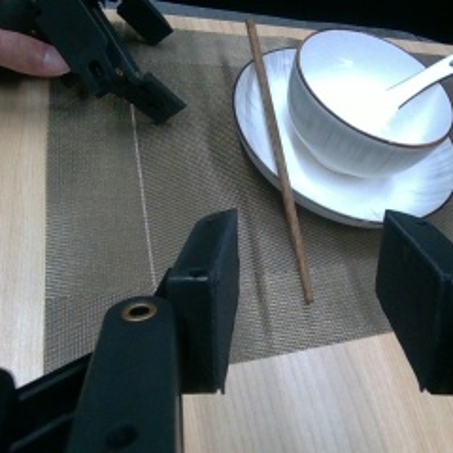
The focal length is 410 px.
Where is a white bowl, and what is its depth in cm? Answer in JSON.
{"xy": [365, 140], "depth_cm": 24.2}
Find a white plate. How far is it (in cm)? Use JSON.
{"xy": [352, 201], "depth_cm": 29.9}
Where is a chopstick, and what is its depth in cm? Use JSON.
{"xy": [287, 199], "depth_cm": 24.7}
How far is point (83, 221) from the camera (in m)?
0.241
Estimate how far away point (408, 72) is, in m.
0.301
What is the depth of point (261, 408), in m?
0.211
